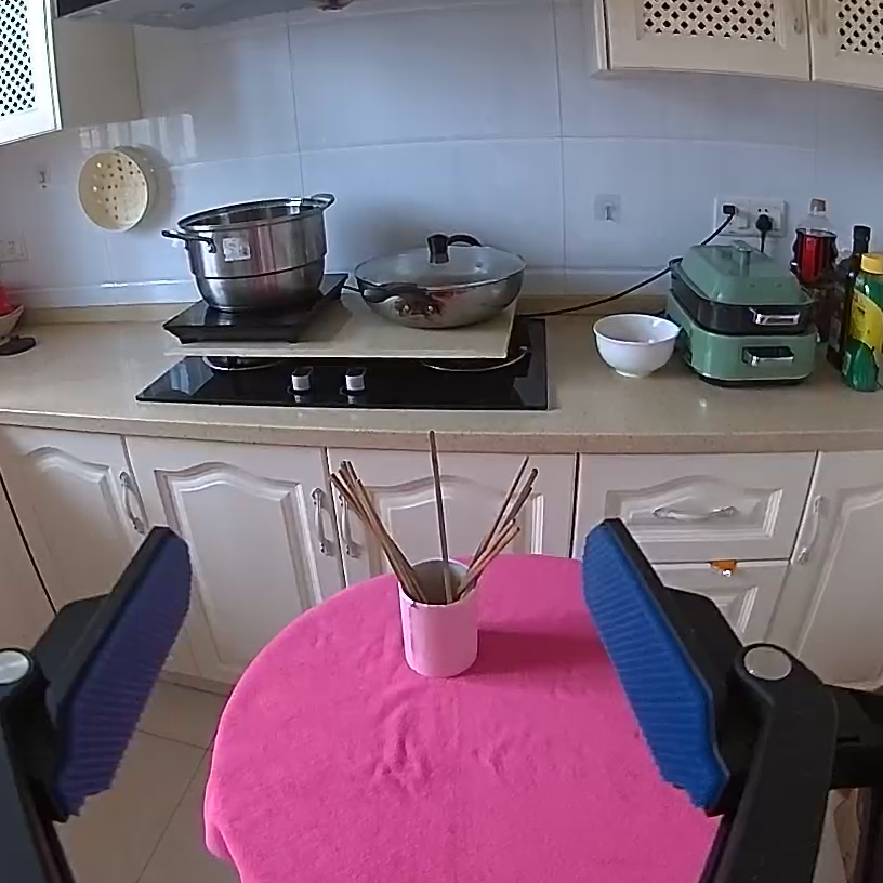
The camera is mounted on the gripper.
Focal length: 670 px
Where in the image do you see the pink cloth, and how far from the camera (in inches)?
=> (x=469, y=807), 19in
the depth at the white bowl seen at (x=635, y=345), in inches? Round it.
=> 43in.
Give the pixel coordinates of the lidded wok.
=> (x=443, y=286)
